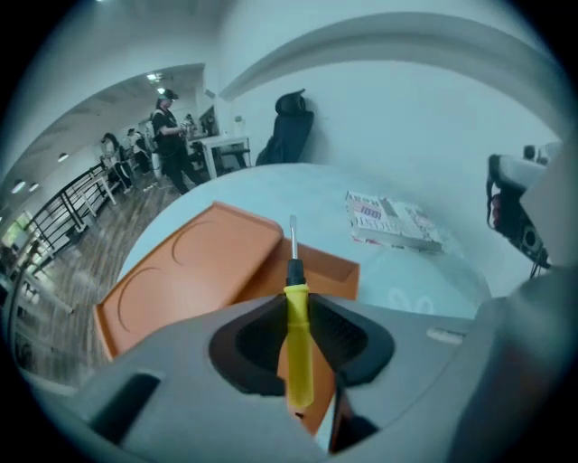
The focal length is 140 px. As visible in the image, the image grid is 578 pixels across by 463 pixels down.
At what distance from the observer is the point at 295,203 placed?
40.5 cm

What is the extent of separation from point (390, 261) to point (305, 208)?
0.260 metres

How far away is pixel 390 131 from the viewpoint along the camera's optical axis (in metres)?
0.465

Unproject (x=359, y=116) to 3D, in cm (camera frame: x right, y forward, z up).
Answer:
(35.4, 53.7, 59.0)

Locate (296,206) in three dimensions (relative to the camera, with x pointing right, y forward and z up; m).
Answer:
(0.016, 0.395, 0.070)

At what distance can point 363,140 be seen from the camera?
591 millimetres

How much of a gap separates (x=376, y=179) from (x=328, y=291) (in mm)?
675

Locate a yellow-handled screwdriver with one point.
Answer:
(297, 335)

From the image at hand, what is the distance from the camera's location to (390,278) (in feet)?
0.775

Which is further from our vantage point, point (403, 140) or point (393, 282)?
point (403, 140)

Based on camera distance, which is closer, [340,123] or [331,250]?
[331,250]

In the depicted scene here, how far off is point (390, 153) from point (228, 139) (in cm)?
173.3

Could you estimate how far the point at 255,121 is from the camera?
1.314 metres

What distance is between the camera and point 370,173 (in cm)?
63.9

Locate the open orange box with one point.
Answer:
[200, 263]

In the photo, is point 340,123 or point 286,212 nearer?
point 286,212

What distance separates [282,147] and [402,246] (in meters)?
0.884

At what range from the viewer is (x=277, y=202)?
0.407m

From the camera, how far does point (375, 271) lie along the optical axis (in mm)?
249
